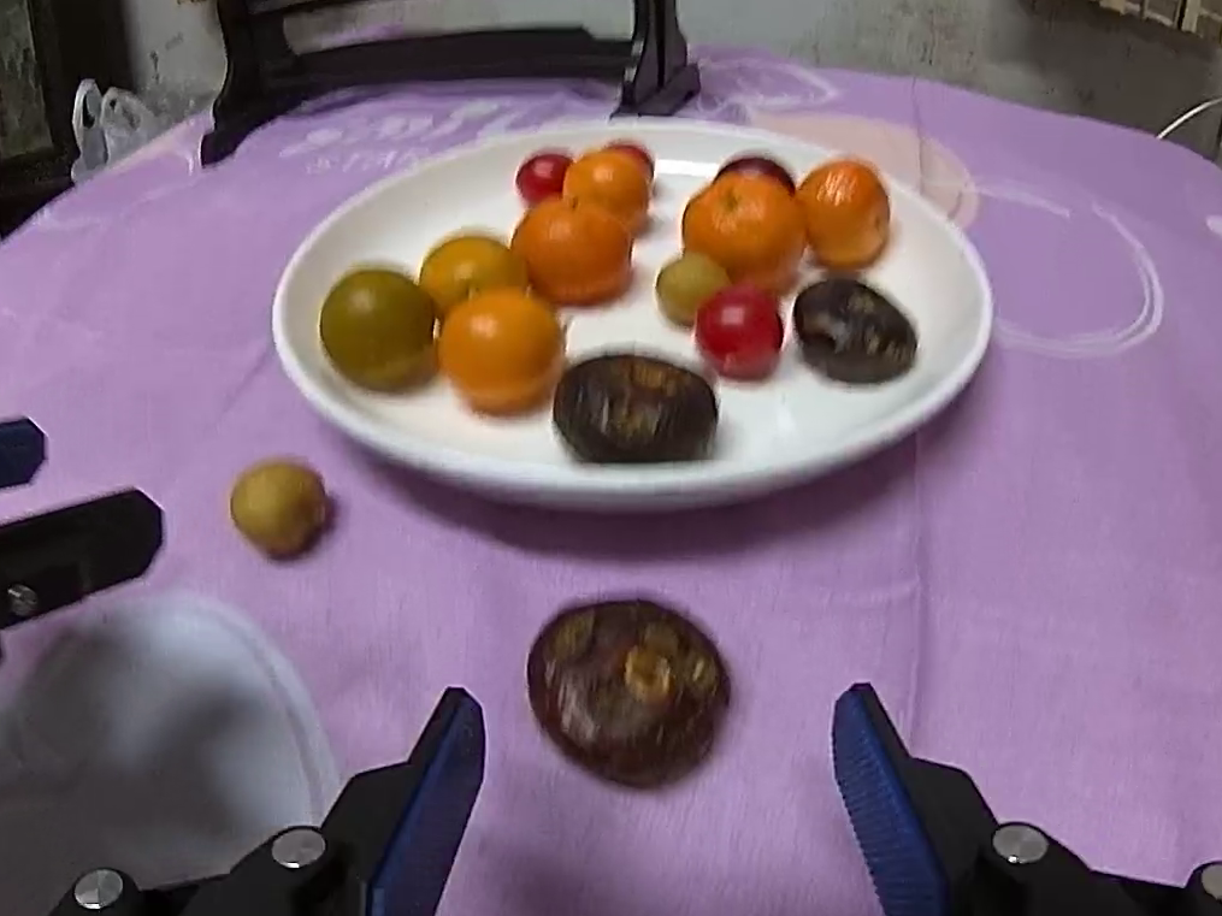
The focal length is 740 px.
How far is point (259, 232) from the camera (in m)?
0.330
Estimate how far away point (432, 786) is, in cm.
9.3
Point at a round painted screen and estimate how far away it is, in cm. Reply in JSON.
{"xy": [434, 42], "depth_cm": 42.7}
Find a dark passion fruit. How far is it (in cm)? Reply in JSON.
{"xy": [630, 692], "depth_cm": 14.7}
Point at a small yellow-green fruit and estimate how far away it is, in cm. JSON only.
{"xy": [277, 508], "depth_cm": 18.2}
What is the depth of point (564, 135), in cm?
32.6
